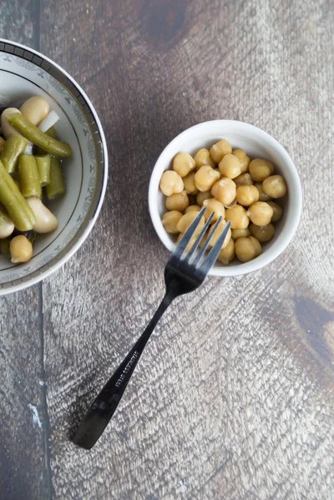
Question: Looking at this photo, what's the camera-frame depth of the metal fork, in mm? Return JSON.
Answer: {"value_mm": 406}

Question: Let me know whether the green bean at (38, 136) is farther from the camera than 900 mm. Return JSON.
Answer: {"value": false}

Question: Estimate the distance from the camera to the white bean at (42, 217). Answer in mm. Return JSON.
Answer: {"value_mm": 390}

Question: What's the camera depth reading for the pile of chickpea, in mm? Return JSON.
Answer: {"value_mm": 401}

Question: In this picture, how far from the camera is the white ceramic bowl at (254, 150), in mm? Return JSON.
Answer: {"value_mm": 420}

